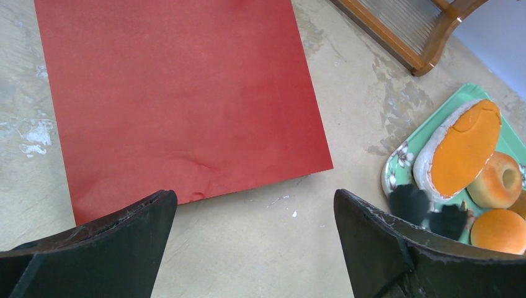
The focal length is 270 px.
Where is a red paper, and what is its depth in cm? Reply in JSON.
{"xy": [187, 111], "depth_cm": 24.5}
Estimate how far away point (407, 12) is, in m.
0.470
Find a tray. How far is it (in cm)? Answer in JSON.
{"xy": [397, 173], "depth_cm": 36.6}
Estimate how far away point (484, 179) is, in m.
0.375
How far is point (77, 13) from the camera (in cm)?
22.2
